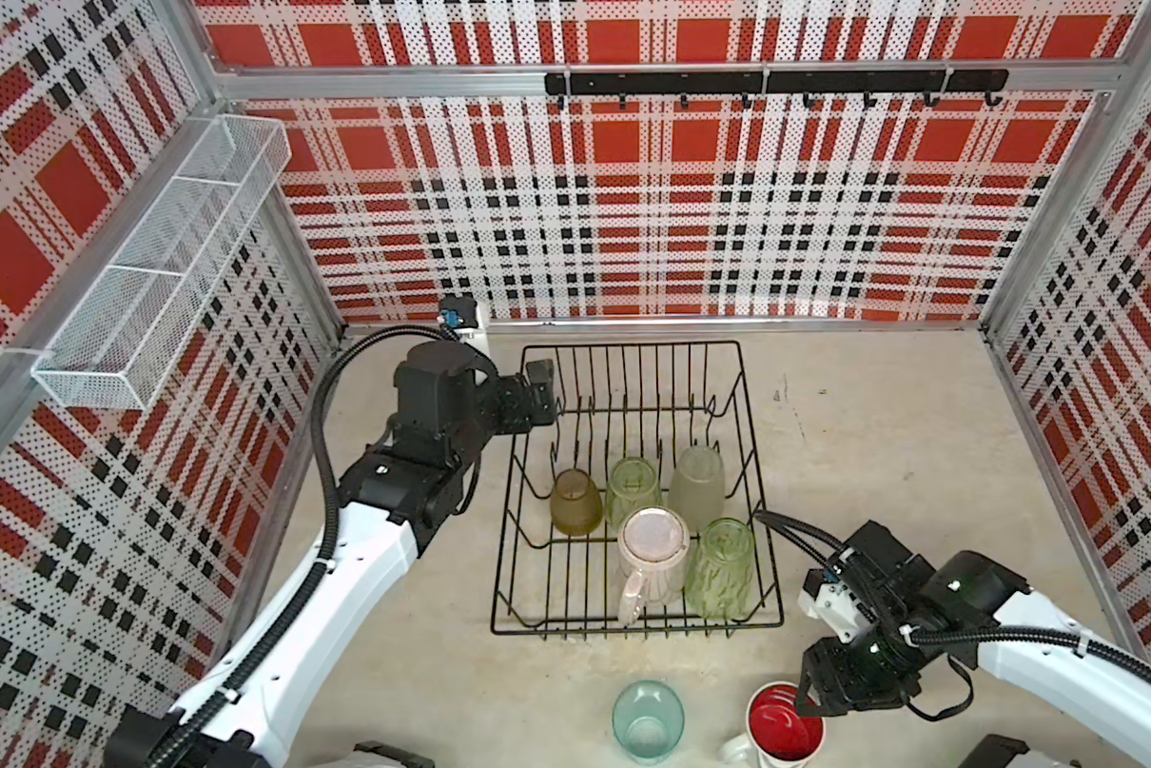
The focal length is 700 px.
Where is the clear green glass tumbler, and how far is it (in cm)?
(722, 563), 78.6 cm
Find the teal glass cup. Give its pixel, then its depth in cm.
(648, 718), 81.6 cm
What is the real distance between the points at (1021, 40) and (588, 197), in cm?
62.1
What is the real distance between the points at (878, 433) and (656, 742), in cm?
57.4
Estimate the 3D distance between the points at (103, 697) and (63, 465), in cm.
25.4
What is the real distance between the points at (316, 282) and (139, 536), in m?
0.518
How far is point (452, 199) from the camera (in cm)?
108.5
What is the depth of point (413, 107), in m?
0.959
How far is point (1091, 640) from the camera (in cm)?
50.6
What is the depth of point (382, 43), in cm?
89.2
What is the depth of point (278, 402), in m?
1.110
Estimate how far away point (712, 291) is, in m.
1.262
